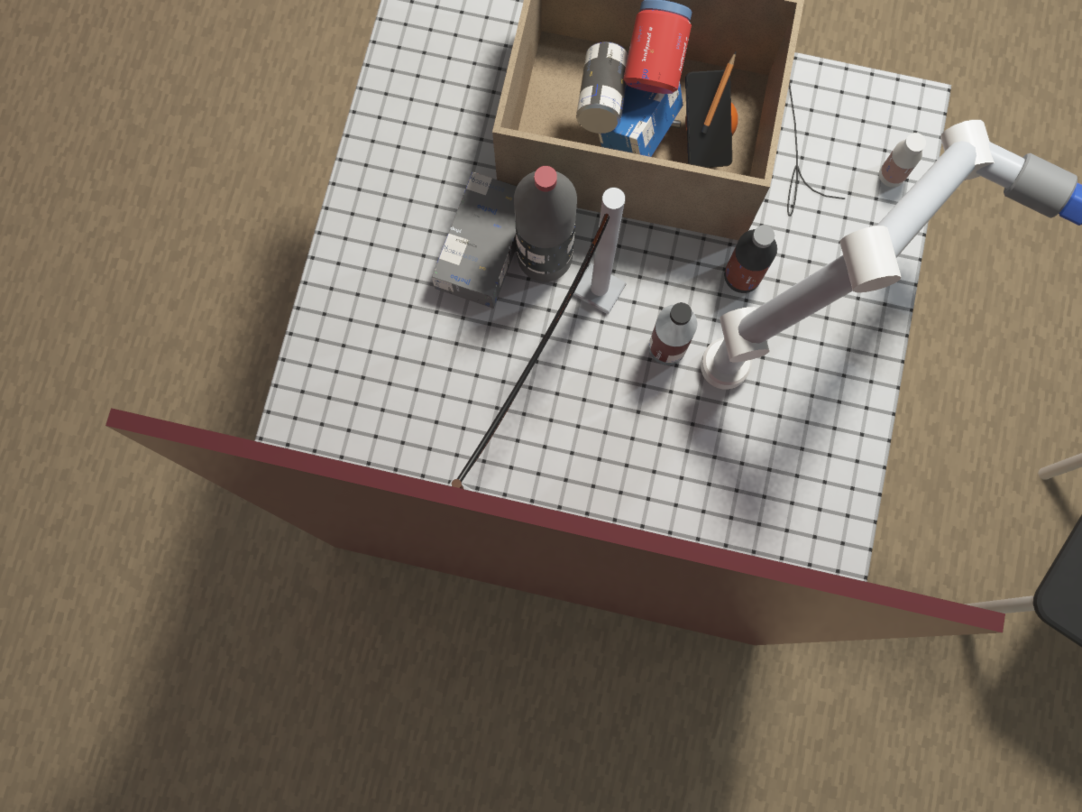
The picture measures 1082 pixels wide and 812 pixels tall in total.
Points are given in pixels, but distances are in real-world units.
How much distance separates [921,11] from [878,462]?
1641mm

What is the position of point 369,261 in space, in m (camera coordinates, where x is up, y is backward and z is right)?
(0.229, -1.849, -0.272)

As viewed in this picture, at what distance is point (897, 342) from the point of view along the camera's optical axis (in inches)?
71.71

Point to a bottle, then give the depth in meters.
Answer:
(673, 333), 1.673 meters

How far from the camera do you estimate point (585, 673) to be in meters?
2.596

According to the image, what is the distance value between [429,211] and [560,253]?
26.1 cm

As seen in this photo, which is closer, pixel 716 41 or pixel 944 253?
pixel 716 41

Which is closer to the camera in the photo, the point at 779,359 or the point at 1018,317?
the point at 779,359

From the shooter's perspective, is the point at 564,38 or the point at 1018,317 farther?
the point at 1018,317

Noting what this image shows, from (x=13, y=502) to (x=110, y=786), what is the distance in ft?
2.226

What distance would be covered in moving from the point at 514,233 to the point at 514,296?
0.334ft

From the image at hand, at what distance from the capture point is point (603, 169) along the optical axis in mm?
1701

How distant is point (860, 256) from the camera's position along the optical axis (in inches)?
53.86

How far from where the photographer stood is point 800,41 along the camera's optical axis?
2.918m

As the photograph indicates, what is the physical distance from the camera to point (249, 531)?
2661 mm

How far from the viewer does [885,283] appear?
1.391 meters

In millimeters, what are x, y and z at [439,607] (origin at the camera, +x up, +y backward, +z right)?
(-453, -2626, -228)

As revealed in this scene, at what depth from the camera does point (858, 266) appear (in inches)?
53.95
